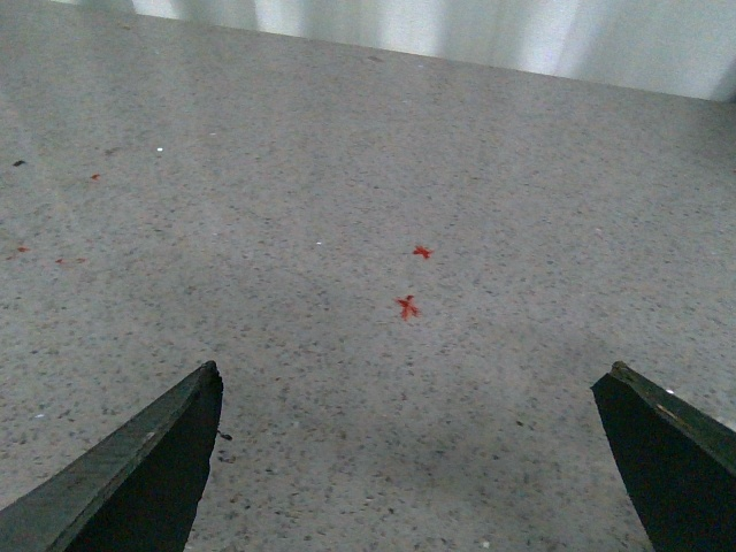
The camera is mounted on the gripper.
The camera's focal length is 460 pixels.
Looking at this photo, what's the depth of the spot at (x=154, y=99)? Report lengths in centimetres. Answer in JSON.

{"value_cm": 42.5}

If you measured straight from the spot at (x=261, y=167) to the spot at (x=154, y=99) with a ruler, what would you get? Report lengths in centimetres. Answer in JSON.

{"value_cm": 15.6}

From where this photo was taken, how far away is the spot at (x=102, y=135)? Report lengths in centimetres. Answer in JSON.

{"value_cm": 38.1}

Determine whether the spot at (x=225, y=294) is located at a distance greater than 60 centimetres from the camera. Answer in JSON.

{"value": false}

